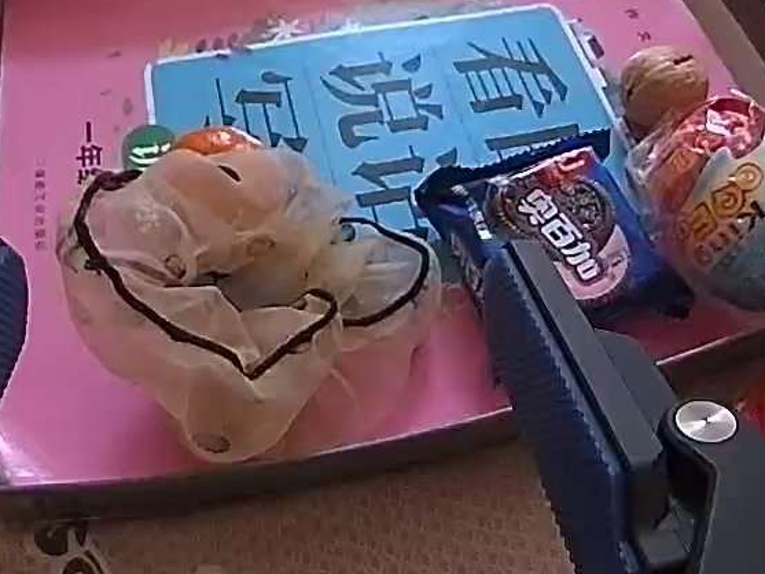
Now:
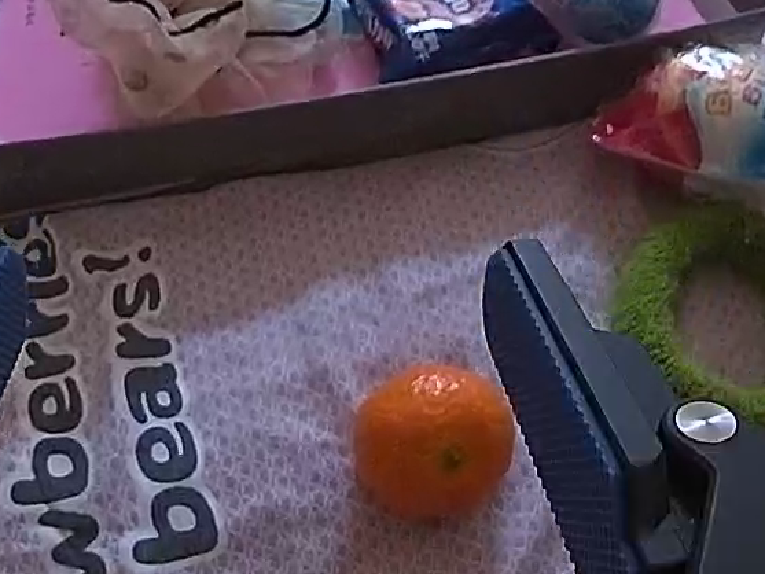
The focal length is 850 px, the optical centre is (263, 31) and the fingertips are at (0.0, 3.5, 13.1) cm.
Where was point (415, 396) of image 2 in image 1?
out of view
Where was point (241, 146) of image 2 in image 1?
[331, 477]
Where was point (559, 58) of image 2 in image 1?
[700, 343]
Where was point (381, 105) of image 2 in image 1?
[497, 424]
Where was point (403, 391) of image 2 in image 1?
out of view
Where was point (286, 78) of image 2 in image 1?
[378, 365]
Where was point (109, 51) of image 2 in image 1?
[169, 402]
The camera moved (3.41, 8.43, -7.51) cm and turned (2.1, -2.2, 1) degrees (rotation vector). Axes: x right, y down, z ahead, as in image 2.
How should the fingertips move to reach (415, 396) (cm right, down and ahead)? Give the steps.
Same point in image 1: out of view, so can't triangulate
Estimated depth ≈ 19.1 cm
Right of the camera ≈ 3.7 cm
Down from the camera ≈ 8.9 cm
Offset = (right, down, depth) - fingertips = (3.7, 8.9, 19.1) - (0.0, 3.5, 13.1) = (3.7, 5.4, 6.0) cm
Would the fingertips close on that exact spot? no
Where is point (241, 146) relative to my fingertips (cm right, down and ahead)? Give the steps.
Same point in image 1: (331, 477)
Lens distortion: too large to triangulate
Estimated depth ≈ 26.7 cm
Right of the camera = (x - centre x) · depth / focal length = (241 - 263) · 26.7 / 850 = -0.7 cm
Down from the camera = (y - centre y) · depth / focal length = (146 - 31) · 26.7 / 850 = 3.6 cm
Offset = (right, down, depth) - fingertips = (-0.7, 3.6, 26.7) - (0.0, 3.5, 13.1) = (-0.7, 0.1, 13.6) cm
Would the fingertips close on that exact spot? no
